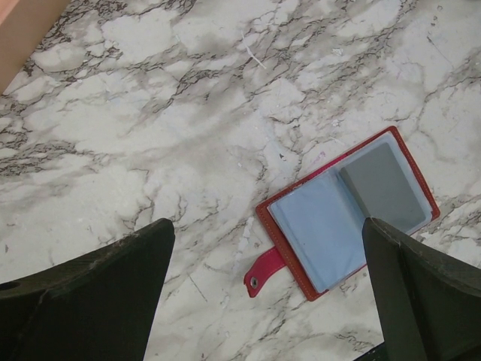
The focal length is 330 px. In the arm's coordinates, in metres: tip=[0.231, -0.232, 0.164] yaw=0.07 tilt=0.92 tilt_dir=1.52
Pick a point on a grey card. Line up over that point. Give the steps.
Grey card: pixel (382, 187)
Going straight down, the gripper lands at: (249, 211)
Offset right in the image ≈ 0.123 m
Offset up in the image ≈ 0.021 m
Image right, in the arm's axes = (cos(yaw), sin(yaw)) = (cos(0.07), sin(0.07)) = (0.998, 0.070)
Image up, in the arm's axes = (-sin(yaw), cos(yaw)) = (-0.070, 0.998)
Move = offset right * image right + offset up * image up = 0.123 * (0.998, 0.070) + 0.021 * (-0.070, 0.998) = (0.121, 0.030) m
New position = tip + move = (0.231, -0.232) + (0.121, 0.030) = (0.352, -0.202) m
Distance to move = sqrt(0.121^2 + 0.030^2) = 0.125 m
Lined up already (within 0.02 m)? 0.125 >= 0.02, so no
